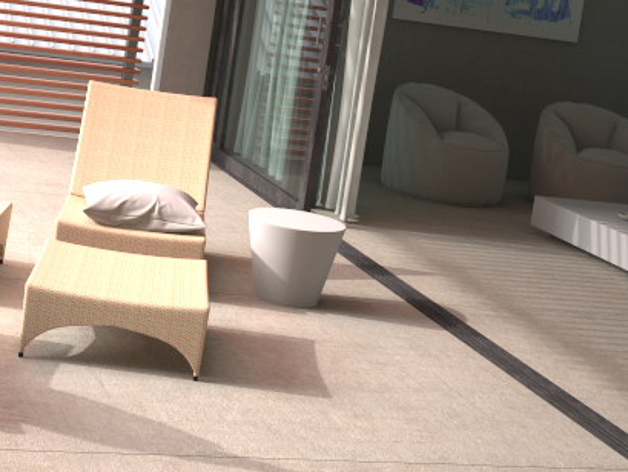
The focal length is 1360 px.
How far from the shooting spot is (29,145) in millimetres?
9809

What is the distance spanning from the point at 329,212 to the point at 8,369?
418 cm

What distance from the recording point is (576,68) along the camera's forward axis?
11771mm

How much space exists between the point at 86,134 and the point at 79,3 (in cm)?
722

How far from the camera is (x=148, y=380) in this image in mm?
5169

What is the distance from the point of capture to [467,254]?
329 inches

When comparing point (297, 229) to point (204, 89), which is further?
point (204, 89)

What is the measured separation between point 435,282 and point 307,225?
1.22 m

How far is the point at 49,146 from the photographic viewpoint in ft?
32.4

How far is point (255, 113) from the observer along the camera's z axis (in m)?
9.51

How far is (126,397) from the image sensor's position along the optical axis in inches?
195

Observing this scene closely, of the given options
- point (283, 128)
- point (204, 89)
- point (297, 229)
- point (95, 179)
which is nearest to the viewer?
point (297, 229)

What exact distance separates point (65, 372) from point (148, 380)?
0.31m

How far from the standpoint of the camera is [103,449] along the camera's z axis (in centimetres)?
444

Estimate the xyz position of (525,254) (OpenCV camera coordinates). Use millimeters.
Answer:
(1307, 101, 8651)

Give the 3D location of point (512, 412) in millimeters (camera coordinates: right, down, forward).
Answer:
(768, 678, 5543)

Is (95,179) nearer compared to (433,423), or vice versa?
(433,423)

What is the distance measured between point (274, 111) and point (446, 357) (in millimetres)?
3405

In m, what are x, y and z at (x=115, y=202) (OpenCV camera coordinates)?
(-0.92, -0.16, 6.33)

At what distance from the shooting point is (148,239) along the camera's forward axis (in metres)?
6.28

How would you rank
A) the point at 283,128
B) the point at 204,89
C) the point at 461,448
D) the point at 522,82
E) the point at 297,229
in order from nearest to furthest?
the point at 461,448, the point at 297,229, the point at 283,128, the point at 204,89, the point at 522,82

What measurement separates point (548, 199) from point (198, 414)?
16.2 feet

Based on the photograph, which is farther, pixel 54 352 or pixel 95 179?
pixel 95 179
